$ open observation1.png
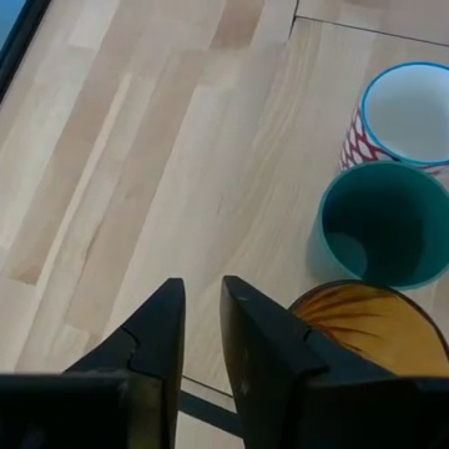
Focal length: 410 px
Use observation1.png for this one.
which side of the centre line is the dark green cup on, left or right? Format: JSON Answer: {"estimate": "right"}
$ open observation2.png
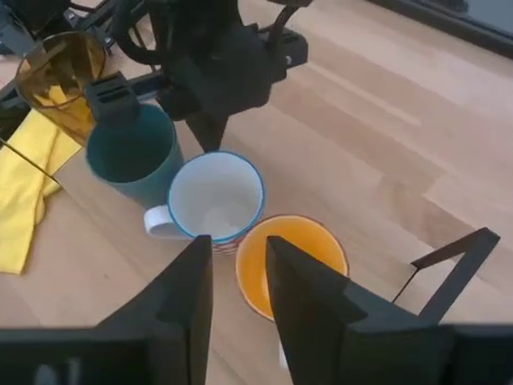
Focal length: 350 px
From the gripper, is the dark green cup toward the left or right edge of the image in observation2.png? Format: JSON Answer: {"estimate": "left"}
